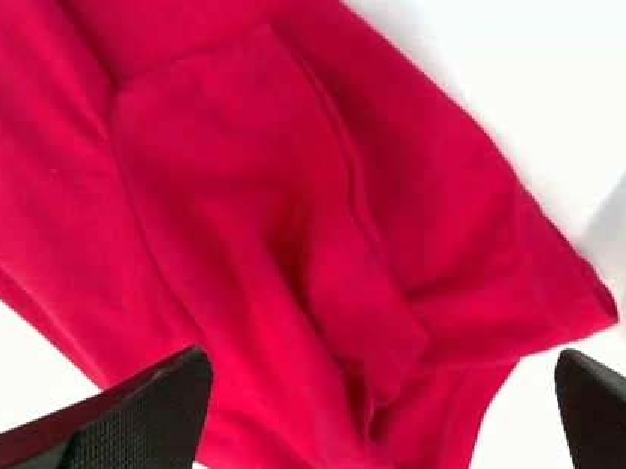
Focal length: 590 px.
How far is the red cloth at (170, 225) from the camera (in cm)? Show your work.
Physical span ~ 17.7 cm
Edges: (60, 348), (356, 18)
Span in pixels = sqrt((356 - 60)**2 + (348 - 18)**2) = 443 px
Depth = focal length * physical span / span in pixels = 590 * 17.7 / 443 = 23.6 cm
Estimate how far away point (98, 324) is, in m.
0.223
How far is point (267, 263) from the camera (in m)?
0.236
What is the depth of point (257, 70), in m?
0.225
